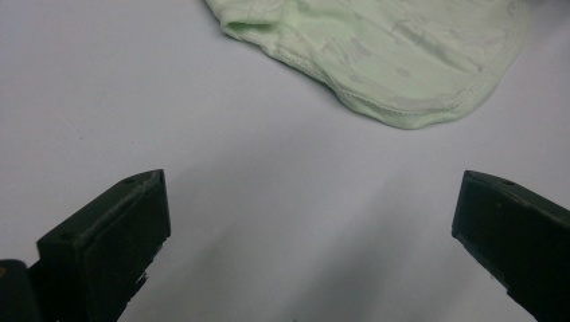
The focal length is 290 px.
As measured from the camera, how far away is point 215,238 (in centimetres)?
11.7

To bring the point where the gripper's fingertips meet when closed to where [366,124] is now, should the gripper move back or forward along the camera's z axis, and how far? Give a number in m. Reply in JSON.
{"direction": "forward", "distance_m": 0.041}

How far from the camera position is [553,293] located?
2.49 inches

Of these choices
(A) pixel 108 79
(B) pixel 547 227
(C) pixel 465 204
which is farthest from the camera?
(A) pixel 108 79

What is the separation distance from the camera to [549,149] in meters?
0.157

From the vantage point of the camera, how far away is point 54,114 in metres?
0.143

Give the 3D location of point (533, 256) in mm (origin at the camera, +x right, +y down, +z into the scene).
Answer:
(57, 22, 67)

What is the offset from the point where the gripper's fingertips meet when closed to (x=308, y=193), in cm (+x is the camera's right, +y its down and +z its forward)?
(0.1, 0.7, 1.7)

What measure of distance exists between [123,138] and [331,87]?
0.366ft

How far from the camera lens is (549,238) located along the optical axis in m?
0.063

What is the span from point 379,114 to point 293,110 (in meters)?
0.046

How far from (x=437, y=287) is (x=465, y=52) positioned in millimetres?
155

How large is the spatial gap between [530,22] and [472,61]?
0.086m

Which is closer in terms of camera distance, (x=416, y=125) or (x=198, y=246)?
(x=198, y=246)

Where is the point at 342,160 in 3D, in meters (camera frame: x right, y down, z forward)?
(0.027, 0.000, 0.141)

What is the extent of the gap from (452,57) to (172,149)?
175mm

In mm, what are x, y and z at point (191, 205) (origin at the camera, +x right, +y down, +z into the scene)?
(-40, 19, 123)

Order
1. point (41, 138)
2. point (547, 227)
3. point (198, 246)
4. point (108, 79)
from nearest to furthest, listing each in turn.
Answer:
point (547, 227), point (198, 246), point (41, 138), point (108, 79)

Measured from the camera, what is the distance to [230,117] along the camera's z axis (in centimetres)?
14.9

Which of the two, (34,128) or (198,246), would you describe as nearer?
(198,246)

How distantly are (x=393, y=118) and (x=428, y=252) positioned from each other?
0.069 meters

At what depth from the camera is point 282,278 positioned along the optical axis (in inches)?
4.38

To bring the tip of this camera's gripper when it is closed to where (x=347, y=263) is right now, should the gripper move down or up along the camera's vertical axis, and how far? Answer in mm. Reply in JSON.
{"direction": "down", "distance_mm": 33}

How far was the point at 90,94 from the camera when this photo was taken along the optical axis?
5.94 inches

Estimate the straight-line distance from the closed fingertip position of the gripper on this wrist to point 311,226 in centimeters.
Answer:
2.2

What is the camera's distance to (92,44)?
0.560ft

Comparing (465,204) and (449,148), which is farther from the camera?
(449,148)
